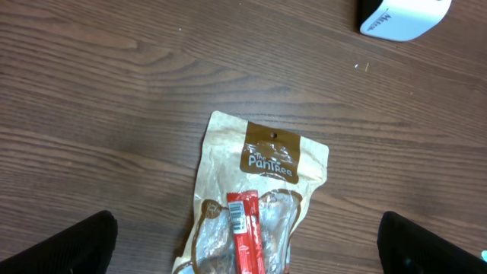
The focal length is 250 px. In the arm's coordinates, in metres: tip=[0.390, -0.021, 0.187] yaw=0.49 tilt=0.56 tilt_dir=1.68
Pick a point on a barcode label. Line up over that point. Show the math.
Barcode label: at (236, 205)
Where the gripper would land: (205, 178)
Error right in the picture ≈ 0.032 m
Error up in the picture ≈ -0.027 m
Picture right, in the arm's axes = (cos(yaw), sin(yaw)) = (cos(0.49), sin(0.49)) = (0.882, 0.471)
Picture up, in the arm's axes = (-sin(yaw), cos(yaw)) = (-0.471, 0.882)
Move = error right × picture right + error up × picture up = 0.032 × (0.882, 0.471) + (-0.027) × (-0.471, 0.882) = (0.041, -0.009) m
Goal = tip + move = (0.390, -0.021) + (0.041, -0.009) = (0.431, -0.030) m
Length of the move = √(0.041² + (-0.009)²) = 0.042 m
Lined up before moving (within 0.02 m)? 0.042 ≥ 0.02, so no
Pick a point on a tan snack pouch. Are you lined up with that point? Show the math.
Tan snack pouch: at (259, 158)
Where the gripper would land: (205, 178)
Error right in the picture ≈ 0.059 m
Error up in the picture ≈ 0.023 m
Picture right, in the arm's axes = (cos(yaw), sin(yaw)) = (cos(0.49), sin(0.49)) = (0.882, 0.471)
Picture up, in the arm's axes = (-sin(yaw), cos(yaw)) = (-0.471, 0.882)
Move = error right × picture right + error up × picture up = 0.059 × (0.882, 0.471) + 0.023 × (-0.471, 0.882) = (0.041, 0.048) m
Goal = tip + move = (0.390, -0.021) + (0.041, 0.048) = (0.431, 0.027) m
Length of the move = √(0.041² + 0.048²) = 0.063 m
Lined up (within 0.02 m)? 0.063 ≥ 0.02, so no
